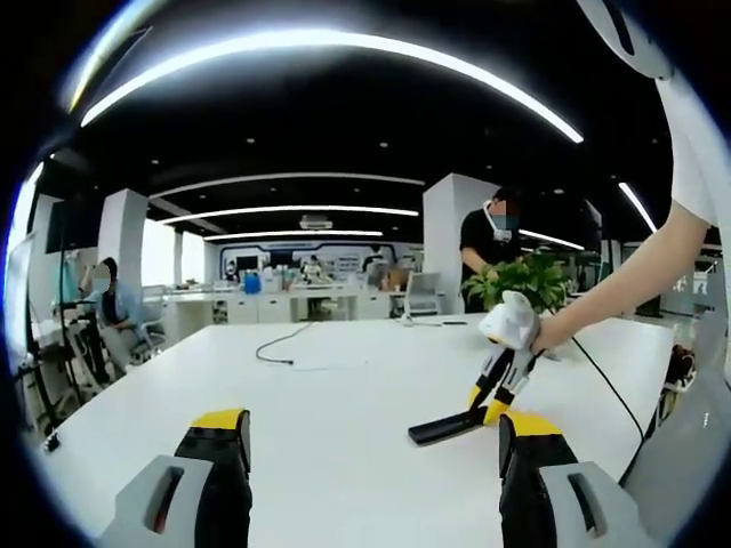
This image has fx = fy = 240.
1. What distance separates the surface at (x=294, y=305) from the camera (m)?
2.80 m
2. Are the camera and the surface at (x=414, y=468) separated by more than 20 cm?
yes
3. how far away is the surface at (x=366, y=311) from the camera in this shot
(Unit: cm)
277 cm
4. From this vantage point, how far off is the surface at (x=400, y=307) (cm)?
292 cm
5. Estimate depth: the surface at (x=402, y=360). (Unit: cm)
66 cm
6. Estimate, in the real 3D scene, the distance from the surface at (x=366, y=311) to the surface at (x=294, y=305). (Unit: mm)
881 mm
